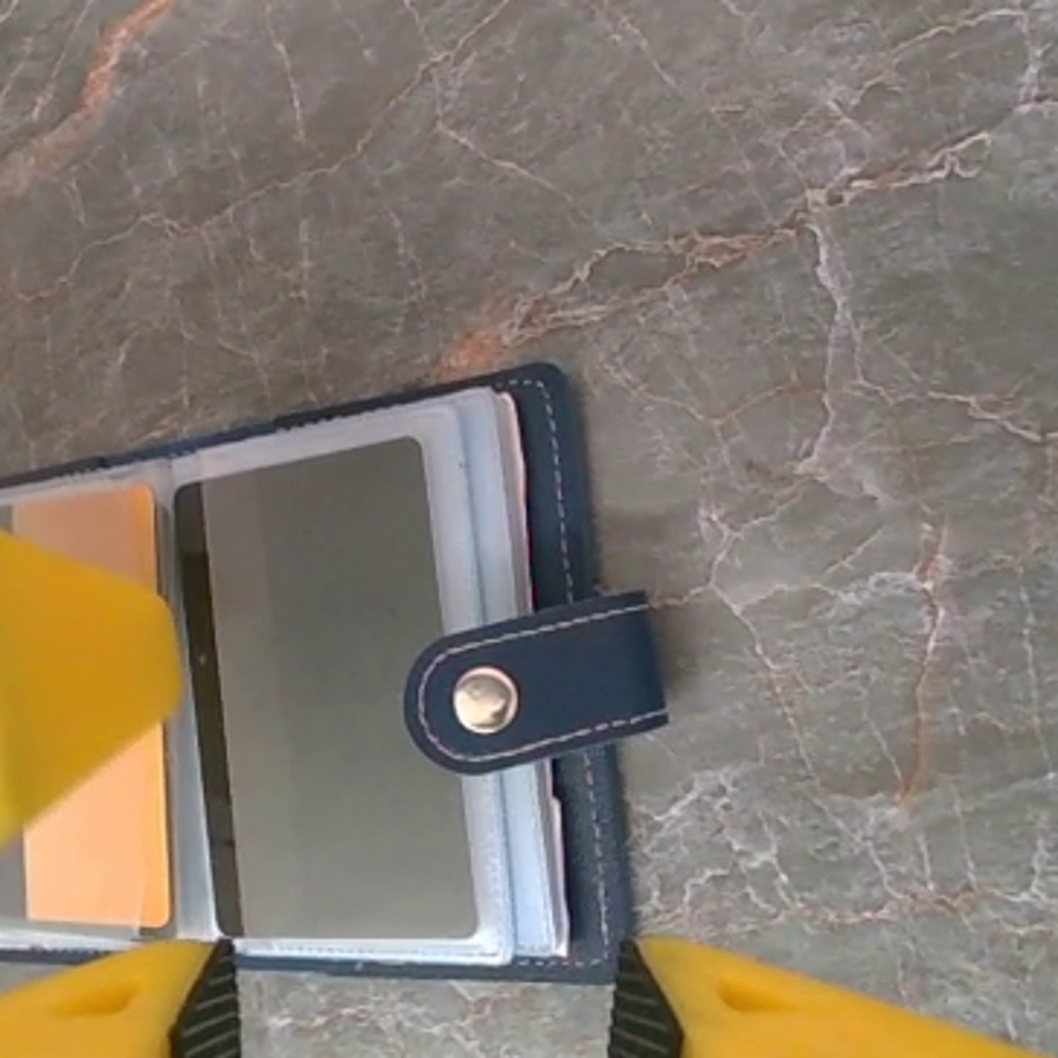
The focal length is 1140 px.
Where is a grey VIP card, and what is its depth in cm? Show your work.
Location: (309, 556)
Opposite edges: (295, 463), (351, 937)
Size in pixels = √((351 − 295)² + (937 − 463)²) = 477 px
True size ≈ 8.6 cm
Depth = focal length × true size / size in pixels = 1140 × 8.6 / 477 = 20.6 cm
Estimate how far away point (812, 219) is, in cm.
18.0
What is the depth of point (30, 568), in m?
0.124
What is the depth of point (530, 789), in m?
0.185
